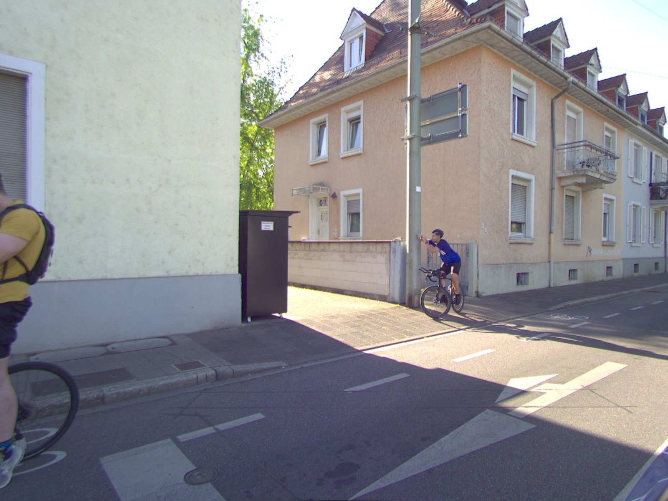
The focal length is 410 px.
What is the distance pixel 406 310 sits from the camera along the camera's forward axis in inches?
358

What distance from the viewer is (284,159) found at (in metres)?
20.4

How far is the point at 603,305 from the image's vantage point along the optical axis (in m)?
11.0

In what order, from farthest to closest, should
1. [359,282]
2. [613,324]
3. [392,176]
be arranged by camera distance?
[392,176], [359,282], [613,324]

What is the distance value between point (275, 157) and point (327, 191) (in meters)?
4.90

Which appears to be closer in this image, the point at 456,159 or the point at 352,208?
the point at 456,159

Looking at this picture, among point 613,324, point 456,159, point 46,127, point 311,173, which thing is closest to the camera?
point 46,127

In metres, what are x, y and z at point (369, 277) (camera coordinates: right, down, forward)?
(0.92, 0.68, 10.71)

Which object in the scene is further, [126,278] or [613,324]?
[613,324]

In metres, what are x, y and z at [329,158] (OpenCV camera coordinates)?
(-0.19, -3.72, 17.48)

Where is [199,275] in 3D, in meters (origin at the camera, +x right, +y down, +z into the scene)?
(-2.18, 0.39, 6.78)

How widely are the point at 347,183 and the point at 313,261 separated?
16.5 feet

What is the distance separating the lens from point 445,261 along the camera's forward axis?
934 centimetres

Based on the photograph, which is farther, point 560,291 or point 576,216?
point 576,216

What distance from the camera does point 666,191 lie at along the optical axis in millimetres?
24686

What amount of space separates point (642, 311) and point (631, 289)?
5.41m

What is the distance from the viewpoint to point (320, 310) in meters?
8.52

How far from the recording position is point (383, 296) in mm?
10303

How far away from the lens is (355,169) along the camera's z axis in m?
16.2

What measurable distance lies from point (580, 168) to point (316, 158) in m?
10.3

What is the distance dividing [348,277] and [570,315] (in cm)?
539

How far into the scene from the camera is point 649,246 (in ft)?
74.4

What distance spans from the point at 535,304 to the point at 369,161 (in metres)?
7.70
